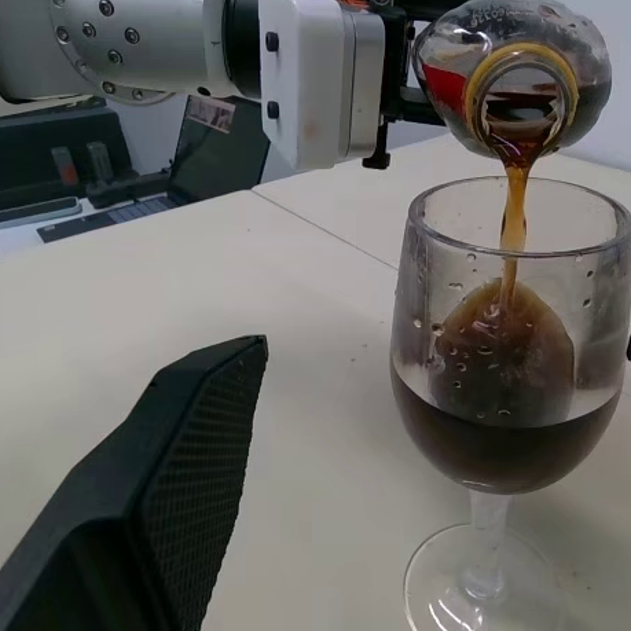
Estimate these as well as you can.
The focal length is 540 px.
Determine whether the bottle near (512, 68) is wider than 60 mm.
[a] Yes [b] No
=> [b]
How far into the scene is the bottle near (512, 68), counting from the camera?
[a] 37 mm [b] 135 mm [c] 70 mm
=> [b]
